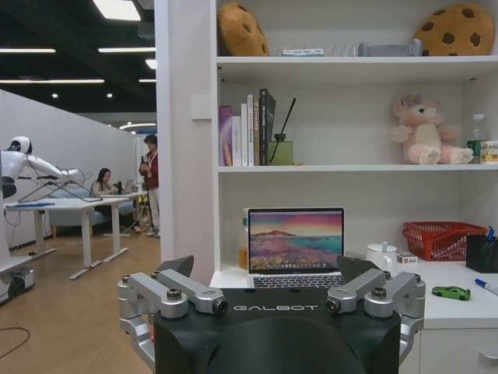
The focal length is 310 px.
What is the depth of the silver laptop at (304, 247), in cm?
97.2
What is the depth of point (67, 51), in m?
5.29
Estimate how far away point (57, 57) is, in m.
5.50
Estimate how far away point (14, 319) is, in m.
2.26
